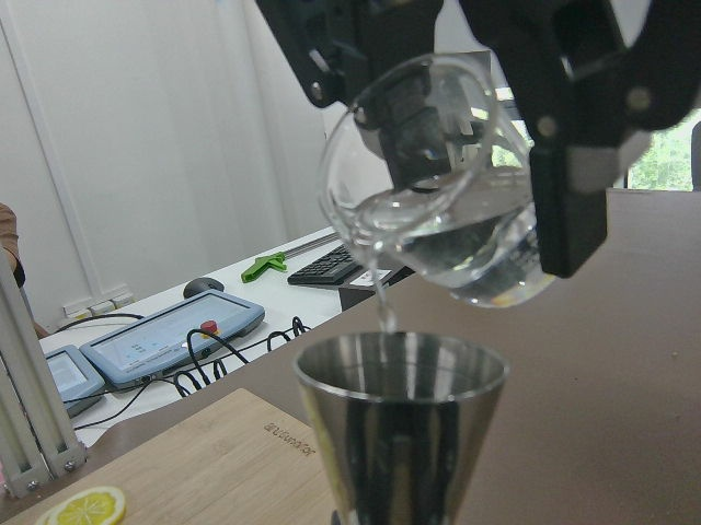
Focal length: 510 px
camera depth of point (194,131) (mm) ... 2598
distance camera to point (624,78) (mm) ... 106
point (129,207) range from camera (mm) ... 2424
direct distance point (84,72)–point (652,49) (mm) ... 2569
deeper object, point (312,279) vs point (652,49) ... point (312,279)
